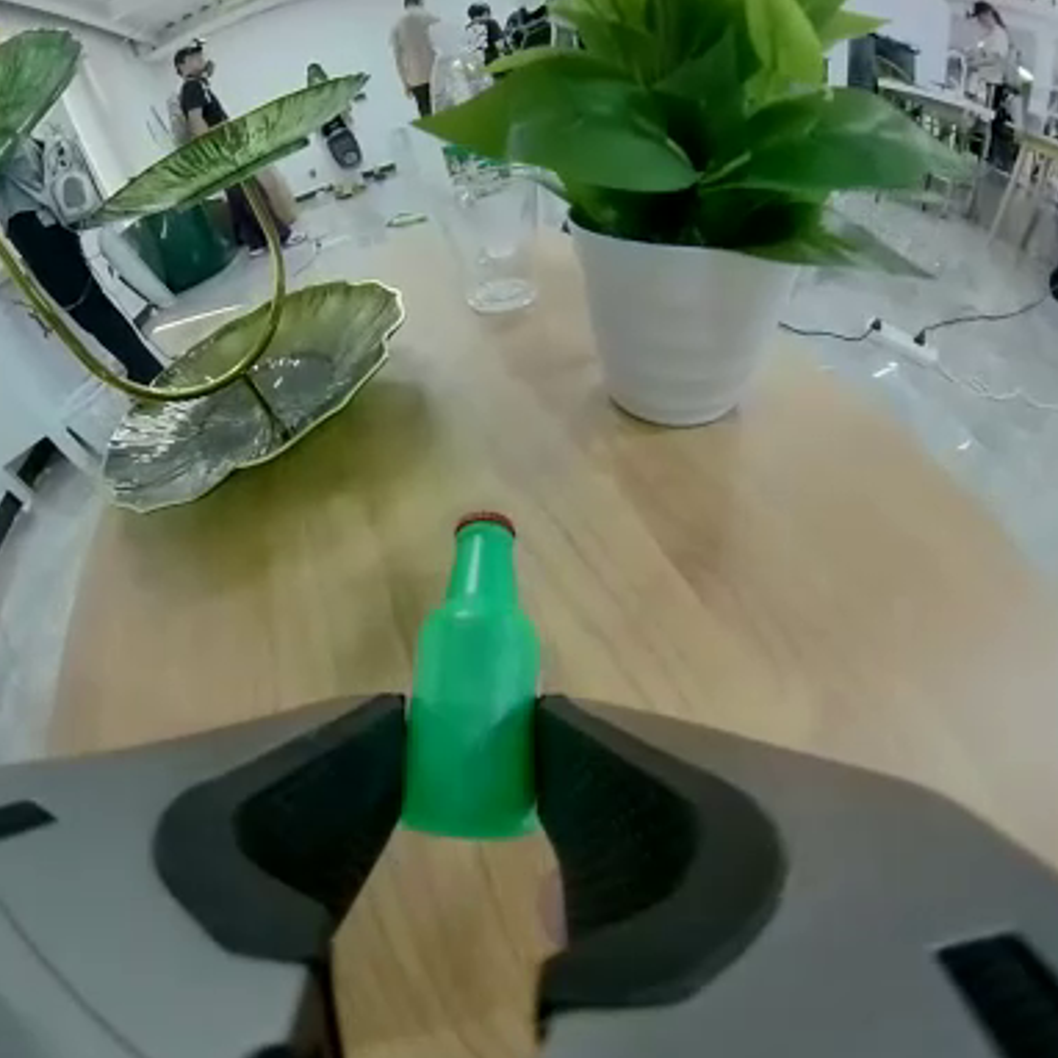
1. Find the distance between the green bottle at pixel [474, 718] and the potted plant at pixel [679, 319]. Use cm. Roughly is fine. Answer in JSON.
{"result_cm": 16}
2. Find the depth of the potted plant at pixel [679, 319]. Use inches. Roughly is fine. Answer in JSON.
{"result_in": 6}
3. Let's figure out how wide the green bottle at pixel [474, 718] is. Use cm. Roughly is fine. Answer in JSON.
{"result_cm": 3}
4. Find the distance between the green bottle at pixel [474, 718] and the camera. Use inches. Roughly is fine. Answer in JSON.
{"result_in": 4}
